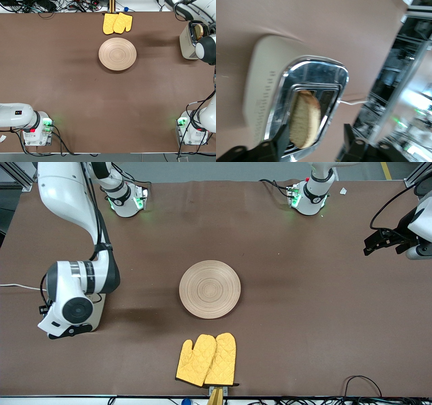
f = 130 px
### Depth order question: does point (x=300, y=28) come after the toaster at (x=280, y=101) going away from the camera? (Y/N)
Y.

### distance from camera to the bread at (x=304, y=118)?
About 0.217 meters.

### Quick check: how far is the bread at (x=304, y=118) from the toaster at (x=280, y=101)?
About 0.051 meters.

